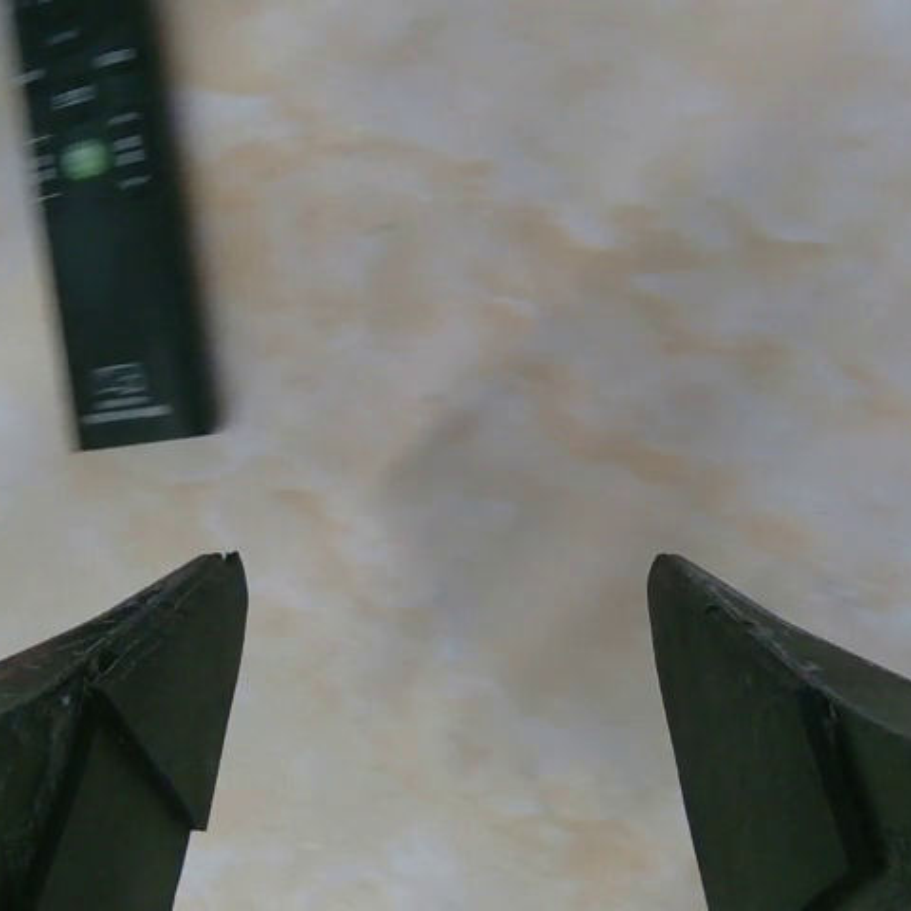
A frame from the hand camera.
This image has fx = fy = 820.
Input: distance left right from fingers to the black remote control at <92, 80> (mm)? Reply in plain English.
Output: The sideways correction needed to align the end effector with the black remote control at <92, 80> is 86mm left.
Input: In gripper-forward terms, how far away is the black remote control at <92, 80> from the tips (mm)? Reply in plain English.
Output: The forward offset of the black remote control at <92, 80> from the gripper's fingertips along the gripper's axis is 118mm.
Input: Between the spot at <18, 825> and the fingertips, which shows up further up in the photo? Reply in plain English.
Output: In the photo, the fingertips appear further up.
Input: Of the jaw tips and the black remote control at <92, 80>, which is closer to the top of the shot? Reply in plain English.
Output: The black remote control at <92, 80> is nearer the top of the shot than the jaw tips.
